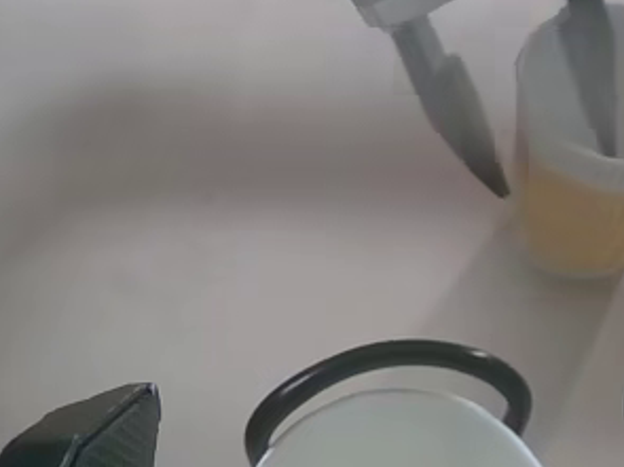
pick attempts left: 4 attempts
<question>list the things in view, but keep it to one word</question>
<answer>Cup</answer>
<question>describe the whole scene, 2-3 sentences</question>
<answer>The view is a slightly blurry look at a plain pale surface with soft shadows on it. A cup, white above and yellowish below, is at the right edge, with dark pointed parts hanging in from the top. At the bottom there's a white rounded object with a black ring behind it, and a dark ridged piece in the left corner.</answer>
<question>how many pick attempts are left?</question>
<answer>There are 4 attempts left.</answer>
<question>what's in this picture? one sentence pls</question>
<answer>A wrist or gripper camera view of a pale surface, with a white and yellowish cup at the right, dark pointed finger-like parts, and a white rounded object with a black ring around it at the bottom.</answer>
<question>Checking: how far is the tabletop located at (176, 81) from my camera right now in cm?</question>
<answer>40.7 cm</answer>
